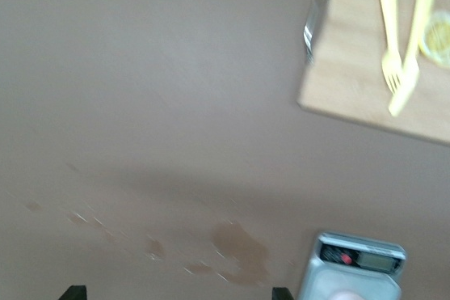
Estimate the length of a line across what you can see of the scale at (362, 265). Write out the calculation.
Real span ~ 15.0 cm
Opposite edges: (305, 275), (400, 291)
Apparent span = sqrt((400 - 305)**2 + (291 - 275)**2) = 96 px
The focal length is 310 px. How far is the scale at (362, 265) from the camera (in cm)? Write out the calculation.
Depth = focal length * real span / apparent span = 310 * 15.0 / 96 = 48.4 cm
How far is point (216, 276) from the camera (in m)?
0.527
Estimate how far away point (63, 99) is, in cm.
47.2
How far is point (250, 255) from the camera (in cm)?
51.9
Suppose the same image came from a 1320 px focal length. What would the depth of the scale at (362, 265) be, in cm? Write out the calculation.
Depth = focal length * real span / apparent span = 1320 * 15.0 / 96 = 206.2 cm
